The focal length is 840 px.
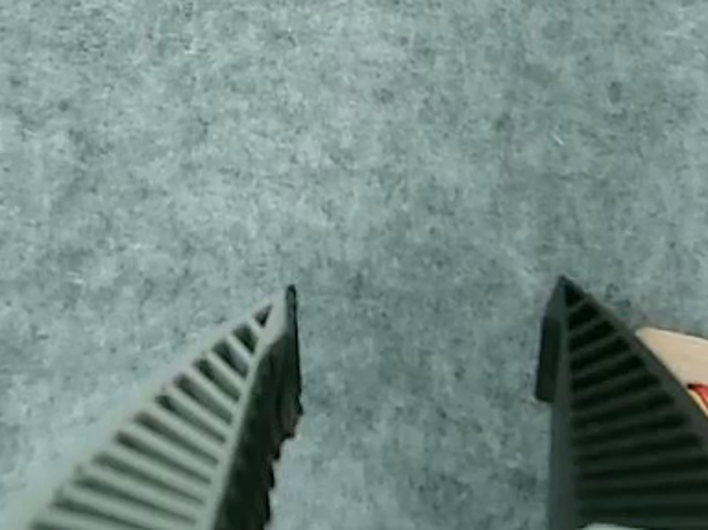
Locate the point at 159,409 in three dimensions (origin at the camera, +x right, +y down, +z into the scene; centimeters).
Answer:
(-2.3, 1.7, 10.2)

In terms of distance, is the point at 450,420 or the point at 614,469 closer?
the point at 614,469

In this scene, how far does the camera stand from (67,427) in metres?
0.16

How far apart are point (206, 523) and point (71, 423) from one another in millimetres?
80

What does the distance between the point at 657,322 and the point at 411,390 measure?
0.167 ft

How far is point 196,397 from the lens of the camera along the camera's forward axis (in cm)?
10.7

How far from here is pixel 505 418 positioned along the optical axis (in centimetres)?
16.2

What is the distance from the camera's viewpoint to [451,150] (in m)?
0.17

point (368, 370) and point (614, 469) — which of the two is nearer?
point (614, 469)

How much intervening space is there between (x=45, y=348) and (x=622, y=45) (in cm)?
13.2

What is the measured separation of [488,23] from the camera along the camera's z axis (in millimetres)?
176

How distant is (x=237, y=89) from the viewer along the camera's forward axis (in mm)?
170

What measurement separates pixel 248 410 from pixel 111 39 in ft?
0.32

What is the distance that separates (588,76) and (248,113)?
72 millimetres

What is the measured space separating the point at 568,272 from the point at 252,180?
0.07 meters

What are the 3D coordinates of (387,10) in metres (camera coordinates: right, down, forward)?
(0.007, -0.054, 0.176)

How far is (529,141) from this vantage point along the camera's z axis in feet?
0.56

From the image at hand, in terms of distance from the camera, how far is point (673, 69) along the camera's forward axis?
0.579 ft

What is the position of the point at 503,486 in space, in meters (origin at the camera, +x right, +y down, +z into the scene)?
(0.028, 0.041, 0.161)

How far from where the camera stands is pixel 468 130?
0.562ft

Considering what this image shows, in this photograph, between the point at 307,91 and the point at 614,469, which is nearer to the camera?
the point at 614,469
